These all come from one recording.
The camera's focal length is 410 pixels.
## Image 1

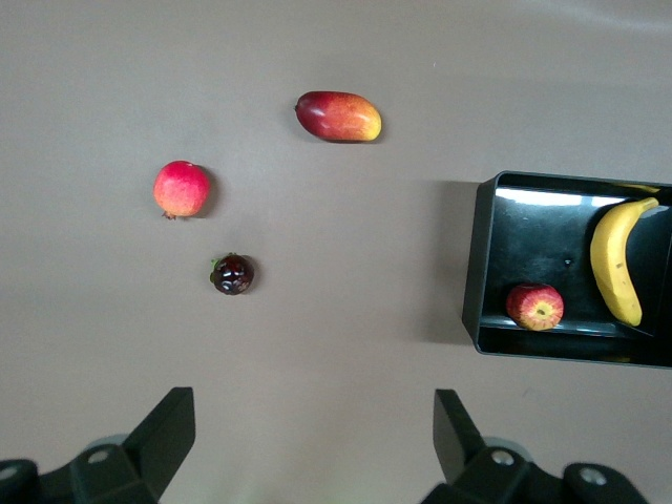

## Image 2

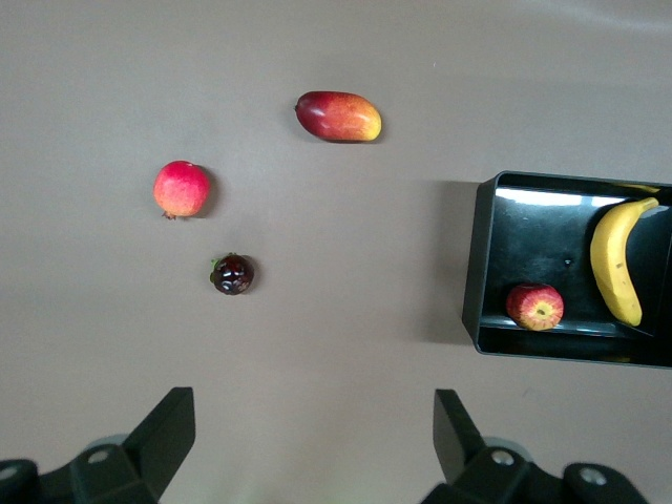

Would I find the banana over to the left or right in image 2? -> right
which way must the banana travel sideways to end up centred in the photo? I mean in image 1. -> left
